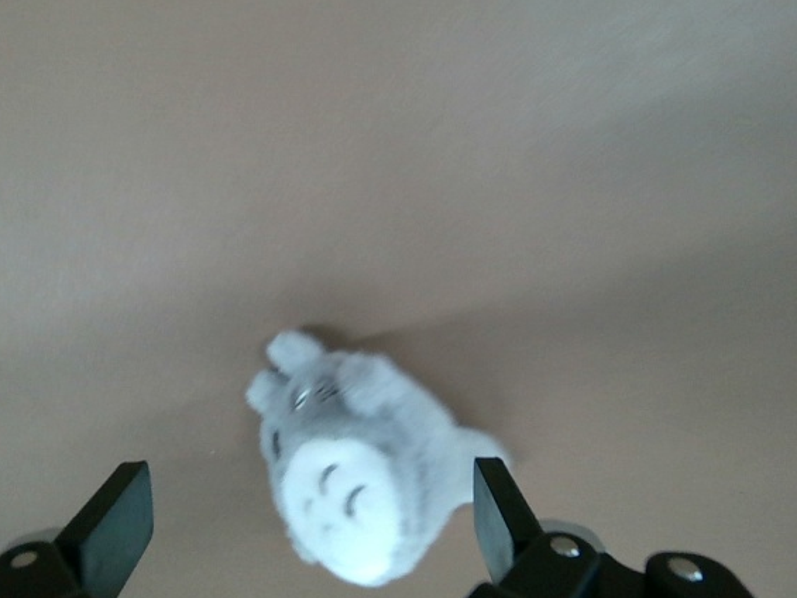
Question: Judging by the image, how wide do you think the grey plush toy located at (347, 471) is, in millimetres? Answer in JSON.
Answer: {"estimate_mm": 107}

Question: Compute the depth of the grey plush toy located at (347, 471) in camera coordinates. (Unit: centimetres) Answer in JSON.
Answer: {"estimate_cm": 21}

